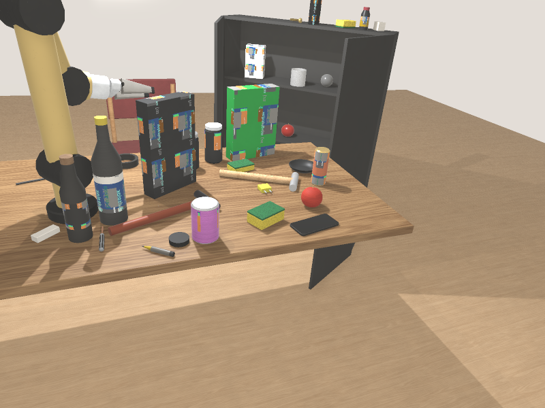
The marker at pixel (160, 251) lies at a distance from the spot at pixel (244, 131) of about 0.7 m.
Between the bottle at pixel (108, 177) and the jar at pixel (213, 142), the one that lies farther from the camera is the jar.
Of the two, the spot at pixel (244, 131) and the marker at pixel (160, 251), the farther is the spot at pixel (244, 131).
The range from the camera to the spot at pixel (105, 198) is 1.1 m.
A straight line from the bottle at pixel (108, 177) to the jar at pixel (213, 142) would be 0.5 m long.
